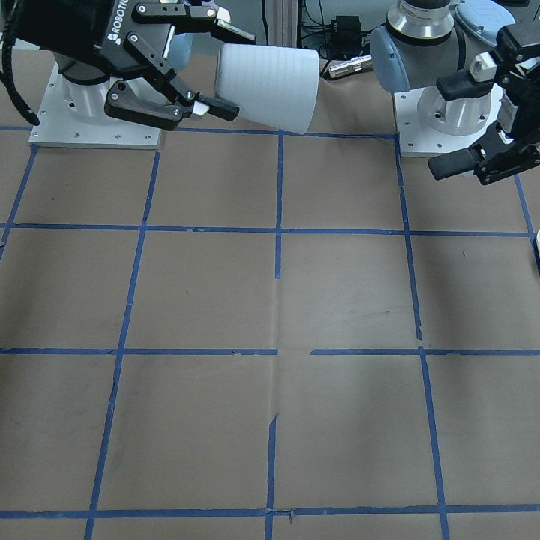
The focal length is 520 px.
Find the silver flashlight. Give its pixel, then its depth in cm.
(355, 64), 117.2 cm
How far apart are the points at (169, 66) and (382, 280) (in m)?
0.586
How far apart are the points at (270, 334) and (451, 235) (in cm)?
39.2
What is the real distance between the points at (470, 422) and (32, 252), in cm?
79.6
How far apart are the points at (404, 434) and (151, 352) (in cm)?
41.9
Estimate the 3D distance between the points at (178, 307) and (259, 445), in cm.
27.1
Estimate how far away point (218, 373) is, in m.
0.831
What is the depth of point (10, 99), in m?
1.099
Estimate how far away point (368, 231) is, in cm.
98.1
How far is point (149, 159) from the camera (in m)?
1.042
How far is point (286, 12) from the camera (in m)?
1.086
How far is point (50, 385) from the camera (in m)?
0.806
